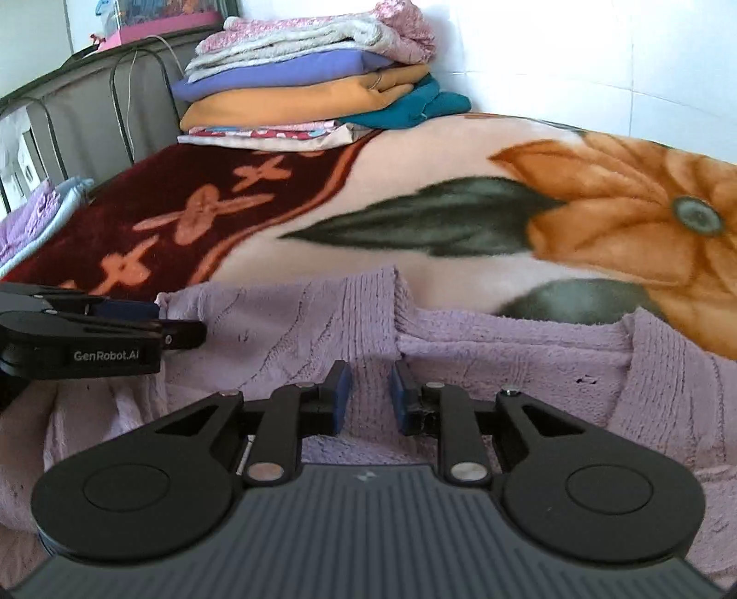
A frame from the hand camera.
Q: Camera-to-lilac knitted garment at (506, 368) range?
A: 14.1 centimetres.
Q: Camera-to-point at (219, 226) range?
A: 33.1 centimetres.
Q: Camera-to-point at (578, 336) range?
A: 14.5 centimetres.
